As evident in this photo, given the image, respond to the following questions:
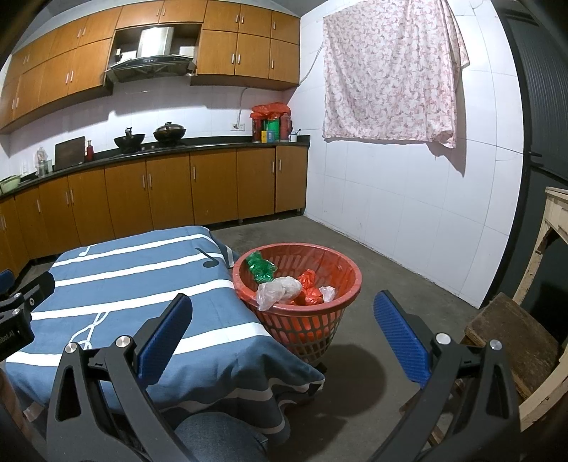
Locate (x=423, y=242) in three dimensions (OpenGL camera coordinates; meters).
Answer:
(0.908, -0.077, -1.216)

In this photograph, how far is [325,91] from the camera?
167.4 cm

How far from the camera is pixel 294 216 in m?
2.31

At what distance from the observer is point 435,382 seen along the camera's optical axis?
0.04 metres

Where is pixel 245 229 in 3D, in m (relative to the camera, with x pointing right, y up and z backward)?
(-0.343, 0.015, -1.977)

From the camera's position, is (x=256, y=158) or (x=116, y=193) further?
(x=256, y=158)

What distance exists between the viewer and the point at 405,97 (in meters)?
1.05

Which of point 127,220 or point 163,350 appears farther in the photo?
point 127,220

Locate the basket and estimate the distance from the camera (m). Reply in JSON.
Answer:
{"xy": [350, 270], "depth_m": 0.484}

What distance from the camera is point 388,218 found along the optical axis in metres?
1.44

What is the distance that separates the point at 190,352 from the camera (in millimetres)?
247

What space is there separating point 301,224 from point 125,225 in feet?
5.37

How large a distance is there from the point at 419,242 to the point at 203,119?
227.1 centimetres

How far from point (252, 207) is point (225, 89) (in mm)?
1371

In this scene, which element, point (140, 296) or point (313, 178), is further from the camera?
point (313, 178)

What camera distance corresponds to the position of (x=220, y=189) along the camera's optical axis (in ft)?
6.00

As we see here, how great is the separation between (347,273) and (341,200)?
1.43 m

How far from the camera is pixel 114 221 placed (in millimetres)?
1420
